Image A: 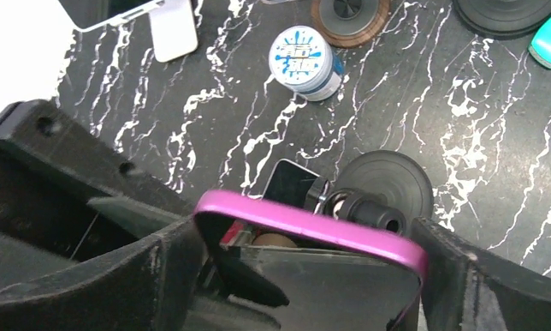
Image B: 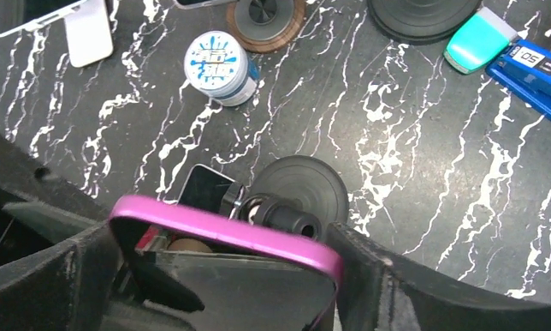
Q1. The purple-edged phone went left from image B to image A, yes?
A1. no

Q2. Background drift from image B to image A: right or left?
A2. right

